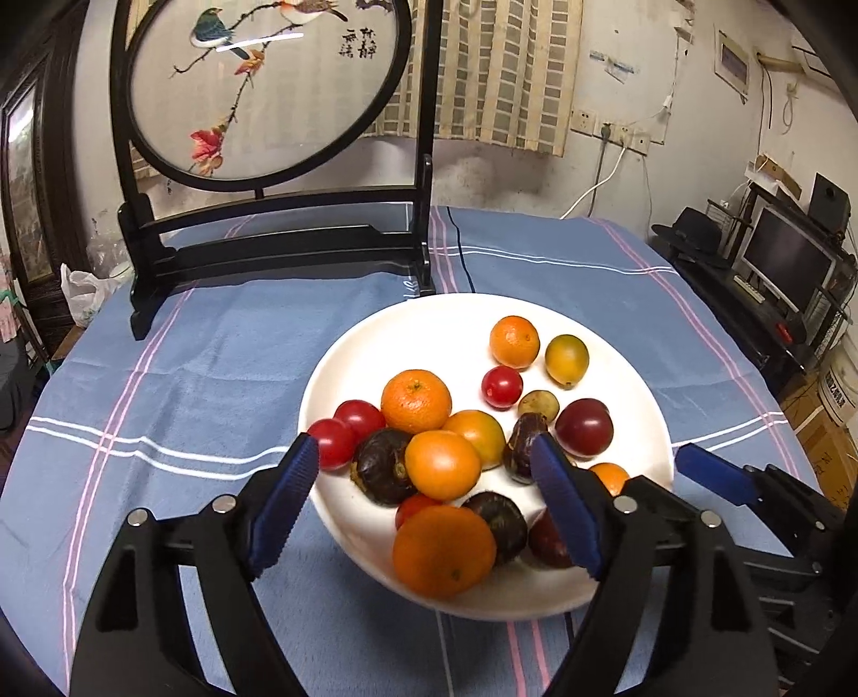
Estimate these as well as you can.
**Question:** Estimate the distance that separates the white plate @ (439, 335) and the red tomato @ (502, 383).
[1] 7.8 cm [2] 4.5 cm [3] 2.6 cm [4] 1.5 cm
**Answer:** [1]

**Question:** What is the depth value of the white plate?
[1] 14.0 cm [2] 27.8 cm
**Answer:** [2]

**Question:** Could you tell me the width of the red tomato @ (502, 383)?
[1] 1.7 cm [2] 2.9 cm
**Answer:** [2]

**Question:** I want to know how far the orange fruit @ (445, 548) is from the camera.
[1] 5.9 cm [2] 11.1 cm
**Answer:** [2]

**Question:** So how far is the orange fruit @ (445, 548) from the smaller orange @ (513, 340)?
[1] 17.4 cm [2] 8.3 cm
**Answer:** [1]

